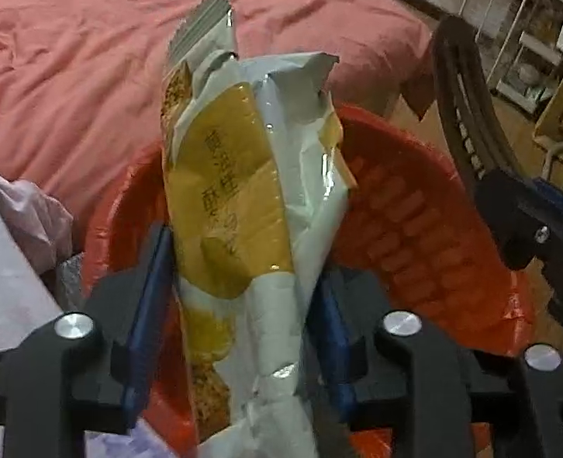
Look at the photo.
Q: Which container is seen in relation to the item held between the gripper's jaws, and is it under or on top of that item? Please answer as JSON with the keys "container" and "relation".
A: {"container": "basket", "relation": "under"}
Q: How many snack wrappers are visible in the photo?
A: There is one snack wrapper visible.
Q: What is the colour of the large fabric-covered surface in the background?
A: The large fabric-covered surface is pink.
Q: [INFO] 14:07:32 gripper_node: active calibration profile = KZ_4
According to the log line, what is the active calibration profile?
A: The profile is KZ_4.
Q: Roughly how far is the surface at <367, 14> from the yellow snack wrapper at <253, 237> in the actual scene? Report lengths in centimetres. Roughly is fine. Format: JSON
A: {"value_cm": 107}
